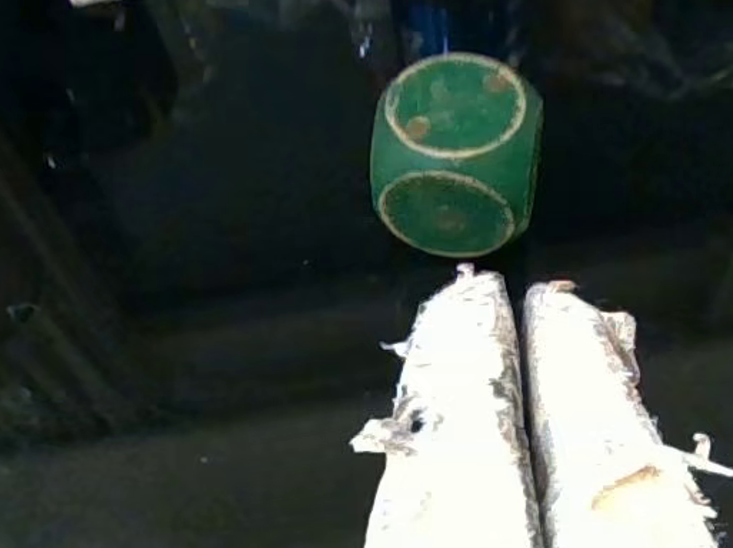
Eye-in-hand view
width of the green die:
53mm.
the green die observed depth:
281mm.
